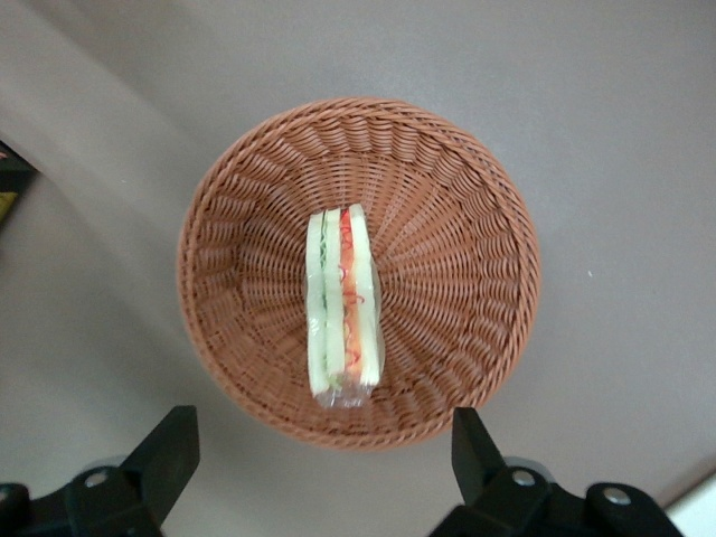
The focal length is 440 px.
Using depth, how far is the reddish-brown wicker basket at x=470, y=200 from the sandwich at x=344, y=309? ~5.6 in.
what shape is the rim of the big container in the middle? The rim is round.
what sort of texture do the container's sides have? woven, wicker-like
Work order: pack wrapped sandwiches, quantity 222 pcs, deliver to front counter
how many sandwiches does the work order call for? The work order calls for 222 pcs.
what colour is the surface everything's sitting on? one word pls Grey
Give me the range from the camera to the sandwich at x=344, y=309. ~12.1 in.
